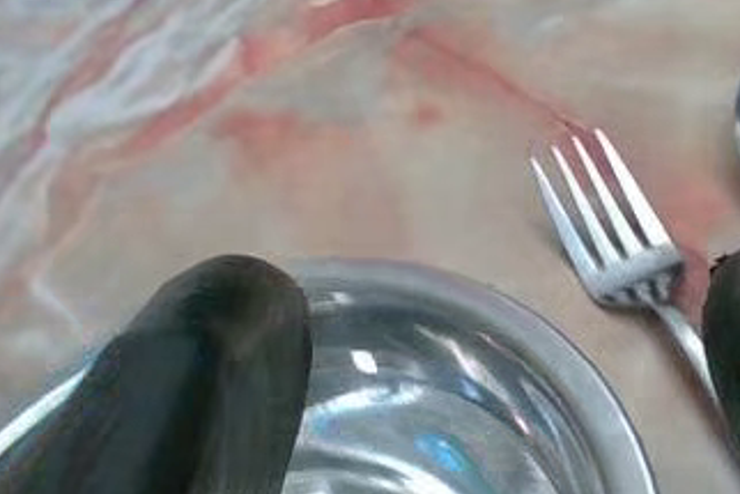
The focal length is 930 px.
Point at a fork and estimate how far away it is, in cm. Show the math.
Location: (628, 265)
Opposite edges: (594, 298), (676, 247)
Apparent span = √((676 − 594)² + (298 − 247)²) = 97 px
Actual span ≈ 2.2 cm
Depth = focal length × actual span ÷ apparent span = 930 × 2.2 ÷ 97 = 21.1 cm
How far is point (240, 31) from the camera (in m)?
0.39
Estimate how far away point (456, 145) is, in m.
0.27
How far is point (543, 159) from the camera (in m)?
0.25
